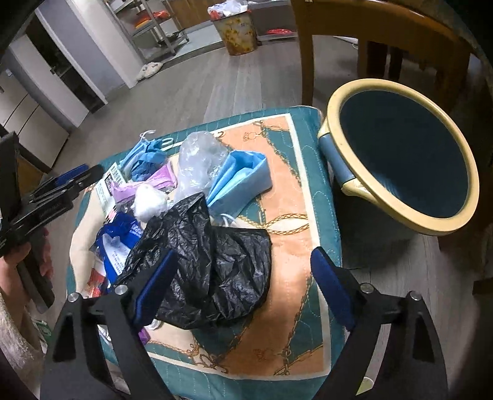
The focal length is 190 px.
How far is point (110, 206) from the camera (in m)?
0.262
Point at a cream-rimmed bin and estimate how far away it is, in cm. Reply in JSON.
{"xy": [401, 215], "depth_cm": 13.1}
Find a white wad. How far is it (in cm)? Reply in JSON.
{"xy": [148, 203], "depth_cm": 18.2}
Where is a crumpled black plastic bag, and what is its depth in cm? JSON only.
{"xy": [213, 262], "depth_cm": 14.9}
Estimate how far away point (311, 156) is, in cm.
21.5
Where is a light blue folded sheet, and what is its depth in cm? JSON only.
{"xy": [243, 178], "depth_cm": 18.0}
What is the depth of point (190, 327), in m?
0.123
